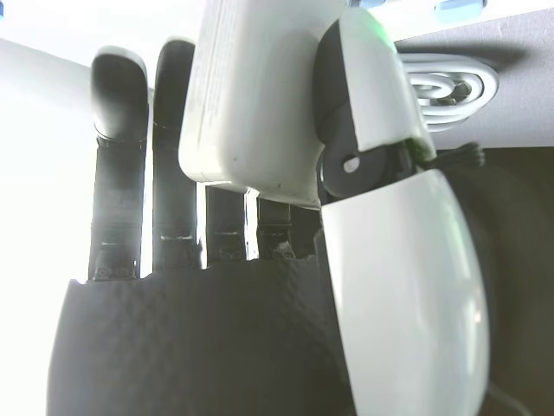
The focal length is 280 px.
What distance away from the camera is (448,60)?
0.172 metres
